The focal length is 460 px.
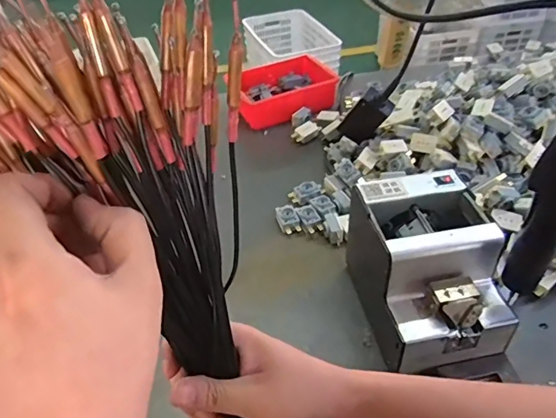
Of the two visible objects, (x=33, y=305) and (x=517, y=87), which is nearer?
(x=33, y=305)

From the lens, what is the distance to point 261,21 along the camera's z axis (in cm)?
234.7

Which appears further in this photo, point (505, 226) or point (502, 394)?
point (505, 226)

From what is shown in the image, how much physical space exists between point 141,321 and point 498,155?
24.38 inches

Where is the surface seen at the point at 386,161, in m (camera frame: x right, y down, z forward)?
(0.166, -0.072, 0.713)

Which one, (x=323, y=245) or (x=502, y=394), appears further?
(x=323, y=245)

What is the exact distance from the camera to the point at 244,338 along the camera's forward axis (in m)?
0.32

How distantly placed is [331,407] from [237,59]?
0.23 metres

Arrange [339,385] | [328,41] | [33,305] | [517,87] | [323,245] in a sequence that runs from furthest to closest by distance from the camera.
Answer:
[328,41] > [517,87] > [323,245] > [339,385] > [33,305]

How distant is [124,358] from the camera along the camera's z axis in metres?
0.18

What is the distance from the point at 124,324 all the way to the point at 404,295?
1.205ft

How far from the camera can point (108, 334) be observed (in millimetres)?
178

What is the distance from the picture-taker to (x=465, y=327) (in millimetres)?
473

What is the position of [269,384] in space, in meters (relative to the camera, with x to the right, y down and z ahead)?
(-0.006, 0.114, 0.301)

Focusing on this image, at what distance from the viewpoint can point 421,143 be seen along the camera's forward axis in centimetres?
70.0

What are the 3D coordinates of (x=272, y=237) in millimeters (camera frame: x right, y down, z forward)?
(-8, 41, 677)

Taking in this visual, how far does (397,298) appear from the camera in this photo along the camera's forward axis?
19.32 inches

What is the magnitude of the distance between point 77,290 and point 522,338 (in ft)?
1.72

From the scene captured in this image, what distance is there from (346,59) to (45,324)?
2.12m

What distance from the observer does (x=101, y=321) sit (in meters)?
0.18

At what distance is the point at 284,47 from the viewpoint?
2383mm

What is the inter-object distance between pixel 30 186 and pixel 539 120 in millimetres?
705

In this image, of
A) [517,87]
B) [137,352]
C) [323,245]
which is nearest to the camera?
[137,352]
